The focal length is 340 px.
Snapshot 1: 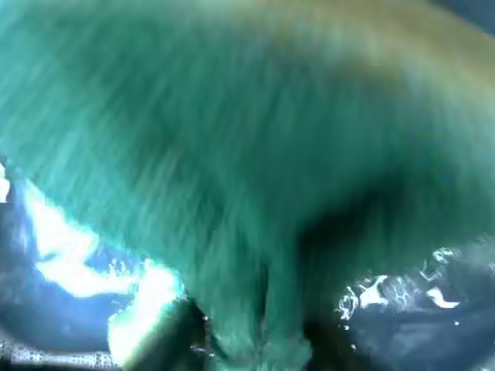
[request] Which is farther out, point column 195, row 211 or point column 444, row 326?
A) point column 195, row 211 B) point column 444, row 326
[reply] B
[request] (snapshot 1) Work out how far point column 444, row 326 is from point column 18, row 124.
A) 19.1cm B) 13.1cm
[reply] B
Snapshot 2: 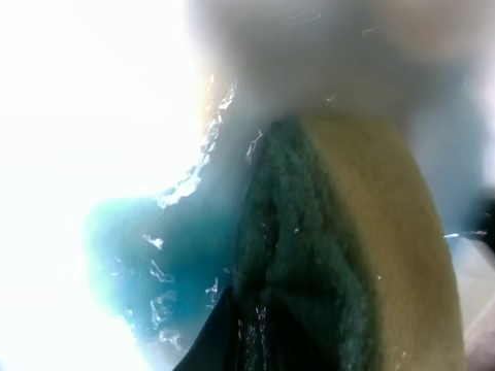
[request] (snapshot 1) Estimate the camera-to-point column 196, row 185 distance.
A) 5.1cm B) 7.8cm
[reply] B
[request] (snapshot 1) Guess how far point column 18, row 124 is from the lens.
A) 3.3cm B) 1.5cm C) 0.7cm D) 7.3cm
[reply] D
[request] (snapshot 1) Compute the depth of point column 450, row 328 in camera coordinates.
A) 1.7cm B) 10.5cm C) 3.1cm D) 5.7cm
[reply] B
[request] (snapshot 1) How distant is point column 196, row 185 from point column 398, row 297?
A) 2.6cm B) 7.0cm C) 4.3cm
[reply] B
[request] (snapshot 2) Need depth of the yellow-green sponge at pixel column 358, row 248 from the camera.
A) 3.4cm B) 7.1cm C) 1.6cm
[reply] B
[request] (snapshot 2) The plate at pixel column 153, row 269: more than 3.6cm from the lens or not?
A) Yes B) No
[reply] A
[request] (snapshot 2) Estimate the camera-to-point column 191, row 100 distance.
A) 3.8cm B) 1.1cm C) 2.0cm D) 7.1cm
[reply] D
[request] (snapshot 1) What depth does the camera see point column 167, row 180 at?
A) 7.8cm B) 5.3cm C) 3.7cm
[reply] A
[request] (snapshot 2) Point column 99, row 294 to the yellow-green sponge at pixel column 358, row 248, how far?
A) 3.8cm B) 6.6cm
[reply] B
